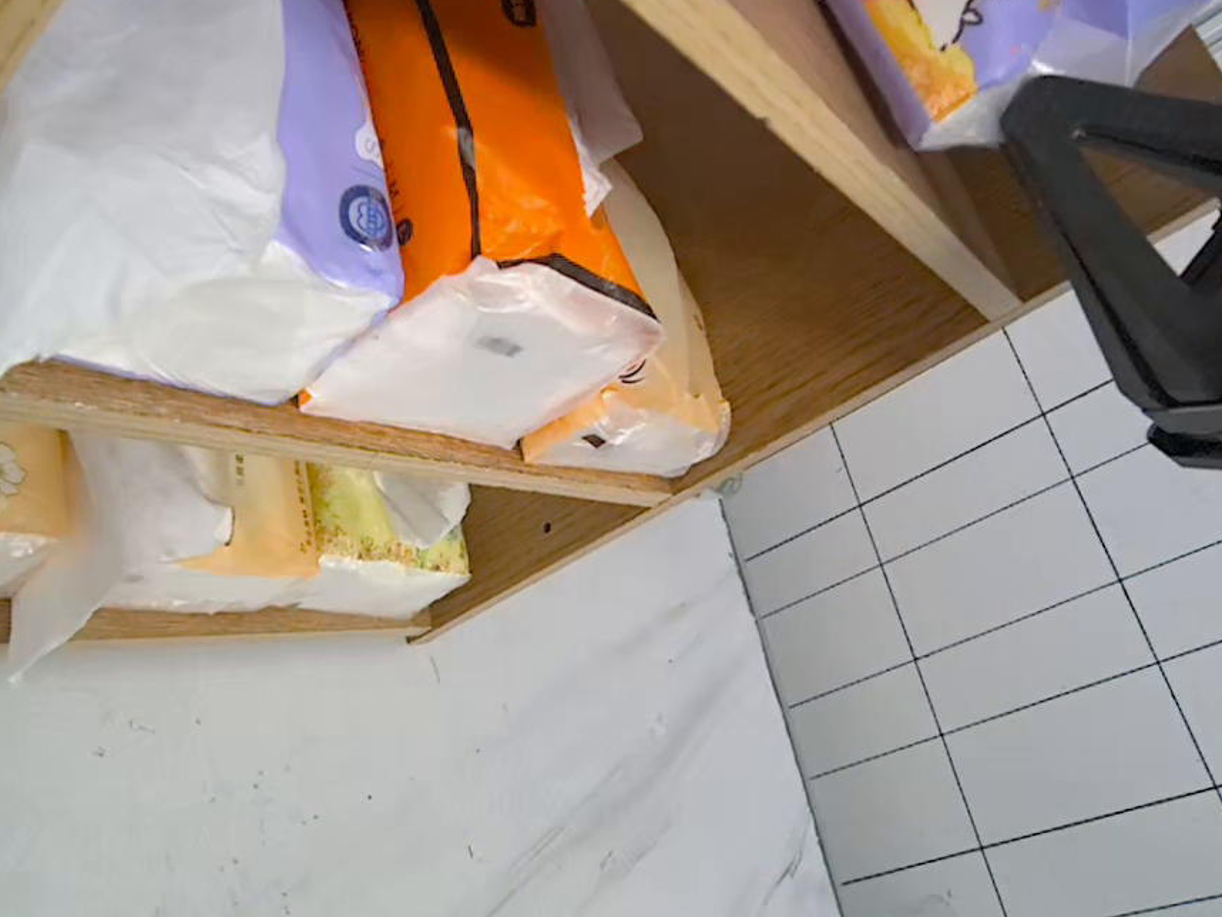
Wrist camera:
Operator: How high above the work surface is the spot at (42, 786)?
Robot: Its height is 0.0 in.
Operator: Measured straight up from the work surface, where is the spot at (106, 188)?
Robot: Its height is 9.5 in.
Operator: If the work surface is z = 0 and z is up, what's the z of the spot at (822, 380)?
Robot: Its height is 9.9 in.
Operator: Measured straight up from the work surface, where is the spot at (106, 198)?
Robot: Its height is 9.5 in.
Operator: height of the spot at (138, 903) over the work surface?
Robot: It's 0.0 in up.
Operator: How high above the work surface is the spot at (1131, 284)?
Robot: It's 13.8 in up.
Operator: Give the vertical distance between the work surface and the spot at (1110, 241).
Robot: Its height is 13.8 in.
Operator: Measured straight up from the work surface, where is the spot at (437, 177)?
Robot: Its height is 9.3 in.
